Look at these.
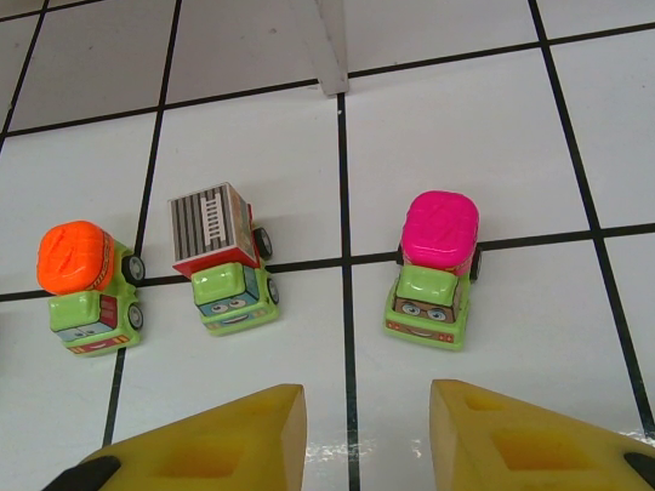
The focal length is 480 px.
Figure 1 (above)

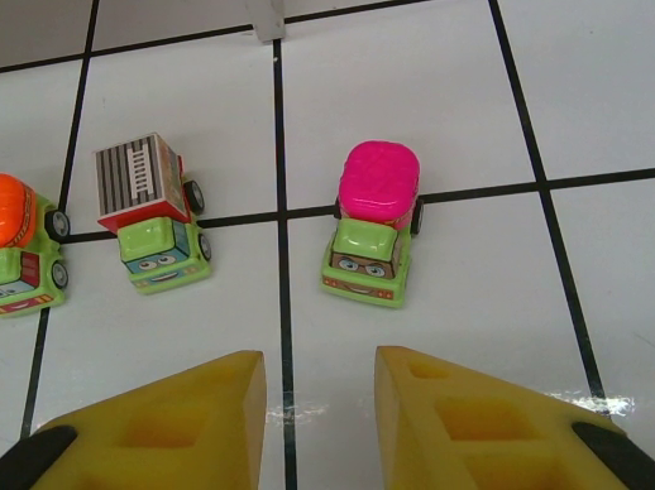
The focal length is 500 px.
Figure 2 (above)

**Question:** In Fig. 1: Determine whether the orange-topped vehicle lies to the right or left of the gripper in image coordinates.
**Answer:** left

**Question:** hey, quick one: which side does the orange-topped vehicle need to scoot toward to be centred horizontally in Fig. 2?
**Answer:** right

